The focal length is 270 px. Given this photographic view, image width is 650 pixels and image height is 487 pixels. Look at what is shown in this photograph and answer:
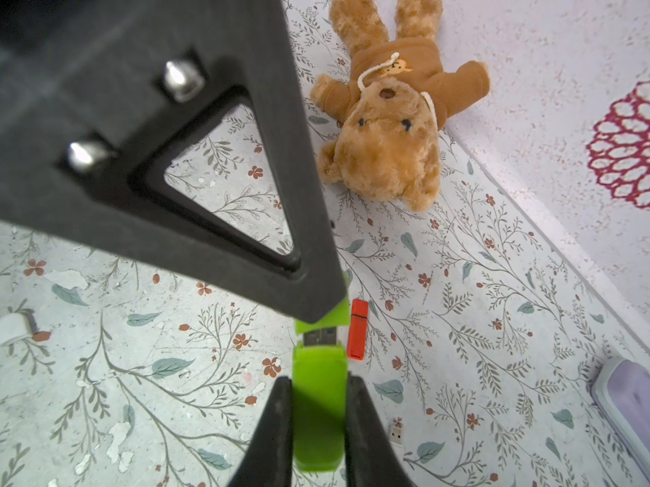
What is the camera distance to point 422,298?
0.330 meters

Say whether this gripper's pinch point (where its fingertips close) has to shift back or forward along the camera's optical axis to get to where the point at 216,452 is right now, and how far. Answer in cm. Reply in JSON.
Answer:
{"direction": "forward", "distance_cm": 12.1}

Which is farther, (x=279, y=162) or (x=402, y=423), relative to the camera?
(x=402, y=423)

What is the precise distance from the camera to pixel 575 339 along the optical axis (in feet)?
1.261

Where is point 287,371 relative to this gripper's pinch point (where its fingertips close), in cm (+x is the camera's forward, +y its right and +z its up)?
(15.9, -3.4, -6.2)

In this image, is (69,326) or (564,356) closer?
(69,326)

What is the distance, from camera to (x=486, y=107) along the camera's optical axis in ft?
1.482

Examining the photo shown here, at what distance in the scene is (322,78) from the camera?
36.1cm

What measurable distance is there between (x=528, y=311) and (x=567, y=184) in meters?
0.208

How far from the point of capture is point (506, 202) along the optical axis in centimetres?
44.7

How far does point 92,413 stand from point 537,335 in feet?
1.582

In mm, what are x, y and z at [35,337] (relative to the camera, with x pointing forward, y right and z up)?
(206, -224, -68)

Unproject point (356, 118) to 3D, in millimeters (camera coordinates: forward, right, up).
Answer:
(301, 35, 130)

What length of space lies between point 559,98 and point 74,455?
64.1cm

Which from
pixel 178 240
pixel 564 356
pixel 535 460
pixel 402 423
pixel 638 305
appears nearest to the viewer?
pixel 178 240

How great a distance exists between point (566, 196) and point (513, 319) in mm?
224

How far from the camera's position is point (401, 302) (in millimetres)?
319

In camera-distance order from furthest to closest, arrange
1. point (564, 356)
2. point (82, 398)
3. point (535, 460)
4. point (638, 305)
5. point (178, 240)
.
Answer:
1. point (638, 305)
2. point (564, 356)
3. point (535, 460)
4. point (82, 398)
5. point (178, 240)

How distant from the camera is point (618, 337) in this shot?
0.413 m

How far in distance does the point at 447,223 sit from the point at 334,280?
353 mm

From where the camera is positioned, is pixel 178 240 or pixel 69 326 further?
pixel 69 326

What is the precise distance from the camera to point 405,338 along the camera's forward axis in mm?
304

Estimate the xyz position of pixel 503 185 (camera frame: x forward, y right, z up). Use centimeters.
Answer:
(48.6, 31.3, 9.6)

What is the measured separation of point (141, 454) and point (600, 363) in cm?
54.5

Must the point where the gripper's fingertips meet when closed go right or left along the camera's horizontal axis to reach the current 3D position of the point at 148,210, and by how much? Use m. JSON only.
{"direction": "left", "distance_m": 0.038}

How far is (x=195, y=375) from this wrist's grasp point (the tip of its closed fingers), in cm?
18.2

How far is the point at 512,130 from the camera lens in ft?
1.461
